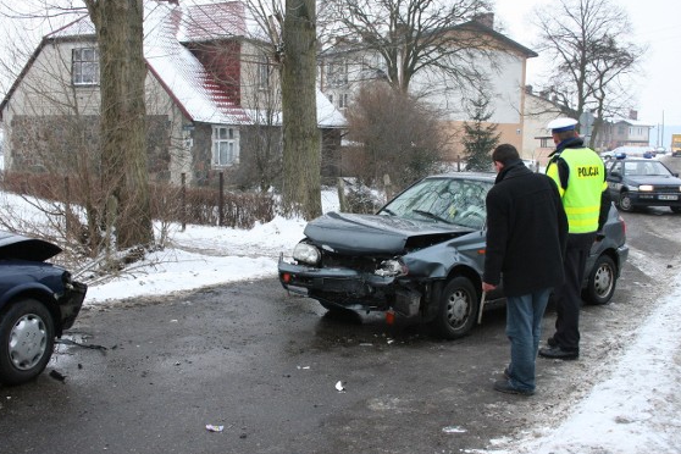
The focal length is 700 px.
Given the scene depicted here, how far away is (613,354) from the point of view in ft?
20.5

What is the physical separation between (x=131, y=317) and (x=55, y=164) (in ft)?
11.1

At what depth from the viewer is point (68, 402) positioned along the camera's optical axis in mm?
4988

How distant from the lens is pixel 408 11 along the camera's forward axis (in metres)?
35.3

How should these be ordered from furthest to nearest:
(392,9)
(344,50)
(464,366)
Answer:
(392,9), (344,50), (464,366)

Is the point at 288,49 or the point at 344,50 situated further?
the point at 344,50

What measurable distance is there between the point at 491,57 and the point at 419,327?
32.2 metres

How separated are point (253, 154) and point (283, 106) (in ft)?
25.1

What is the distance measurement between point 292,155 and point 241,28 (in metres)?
6.26

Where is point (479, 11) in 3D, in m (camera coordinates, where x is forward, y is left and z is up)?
(35.85, -7.14, 11.10)

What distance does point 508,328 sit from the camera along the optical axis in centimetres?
534

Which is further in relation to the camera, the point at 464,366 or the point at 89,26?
the point at 89,26

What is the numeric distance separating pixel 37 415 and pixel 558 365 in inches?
165

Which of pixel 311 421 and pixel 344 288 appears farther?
pixel 344 288

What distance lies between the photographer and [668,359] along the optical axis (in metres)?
5.88

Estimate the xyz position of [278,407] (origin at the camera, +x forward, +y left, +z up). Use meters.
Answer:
(5.02, 0.44, -1.30)

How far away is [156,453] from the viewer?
4.19 meters

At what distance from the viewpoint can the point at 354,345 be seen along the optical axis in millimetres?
6663

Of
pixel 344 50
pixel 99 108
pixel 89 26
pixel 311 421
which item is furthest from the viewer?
pixel 344 50

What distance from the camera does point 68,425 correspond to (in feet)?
15.0

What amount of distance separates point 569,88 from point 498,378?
5145cm

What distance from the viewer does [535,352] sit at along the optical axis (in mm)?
5311

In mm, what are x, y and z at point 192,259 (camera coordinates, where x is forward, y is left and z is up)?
(11041, 2350, -513)
